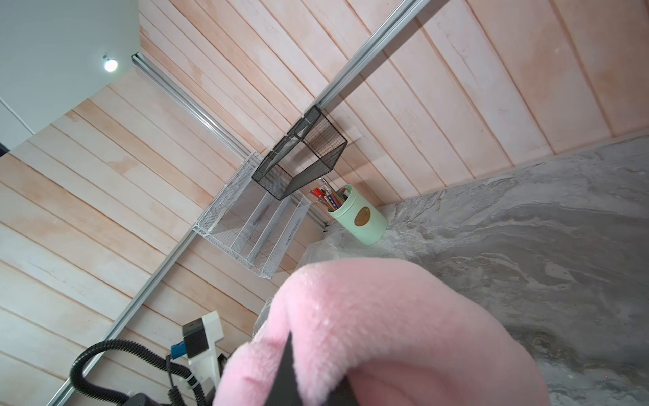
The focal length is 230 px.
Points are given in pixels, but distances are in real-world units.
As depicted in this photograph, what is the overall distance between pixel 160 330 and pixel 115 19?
84.0 centimetres

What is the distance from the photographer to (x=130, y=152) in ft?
2.47

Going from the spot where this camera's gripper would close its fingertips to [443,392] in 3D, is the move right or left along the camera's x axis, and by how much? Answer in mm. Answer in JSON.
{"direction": "right", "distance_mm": 40}

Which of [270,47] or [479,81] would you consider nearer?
[479,81]

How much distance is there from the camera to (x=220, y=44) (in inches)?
25.39

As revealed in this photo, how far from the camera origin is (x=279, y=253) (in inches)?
32.61

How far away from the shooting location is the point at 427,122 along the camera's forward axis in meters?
0.53

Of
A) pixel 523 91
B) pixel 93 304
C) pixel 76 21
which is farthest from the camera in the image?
pixel 93 304

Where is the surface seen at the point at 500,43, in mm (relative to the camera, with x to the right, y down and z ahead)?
(311, -238, 371)

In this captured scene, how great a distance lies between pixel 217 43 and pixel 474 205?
774 mm

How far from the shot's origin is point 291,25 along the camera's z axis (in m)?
0.52

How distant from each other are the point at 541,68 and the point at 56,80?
1064 millimetres

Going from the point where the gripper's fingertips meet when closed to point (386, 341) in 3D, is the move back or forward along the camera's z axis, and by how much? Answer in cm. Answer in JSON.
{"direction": "back", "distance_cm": 2.5}

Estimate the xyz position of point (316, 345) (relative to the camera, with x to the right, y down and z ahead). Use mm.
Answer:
(1, 39, 65)

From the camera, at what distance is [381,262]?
0.301ft

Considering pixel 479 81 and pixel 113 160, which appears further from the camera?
pixel 113 160

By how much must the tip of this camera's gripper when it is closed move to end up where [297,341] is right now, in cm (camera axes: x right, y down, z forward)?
(-0.5, -1.1, -2.6)

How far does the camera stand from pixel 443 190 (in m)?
0.59

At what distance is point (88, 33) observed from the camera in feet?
1.91

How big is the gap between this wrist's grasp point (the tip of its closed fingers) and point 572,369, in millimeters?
369

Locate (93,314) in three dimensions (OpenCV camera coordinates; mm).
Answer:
(-604, 295, 629)

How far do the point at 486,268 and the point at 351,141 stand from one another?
1.449 feet

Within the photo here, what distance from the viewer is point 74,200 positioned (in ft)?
2.17

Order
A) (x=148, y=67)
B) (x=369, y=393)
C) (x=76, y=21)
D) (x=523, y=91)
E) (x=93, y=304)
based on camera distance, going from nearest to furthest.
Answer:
(x=369, y=393) → (x=523, y=91) → (x=76, y=21) → (x=93, y=304) → (x=148, y=67)

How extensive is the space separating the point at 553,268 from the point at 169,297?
35.88 inches

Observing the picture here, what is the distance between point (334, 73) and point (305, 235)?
0.62 meters

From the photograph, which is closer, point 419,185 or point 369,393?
point 369,393
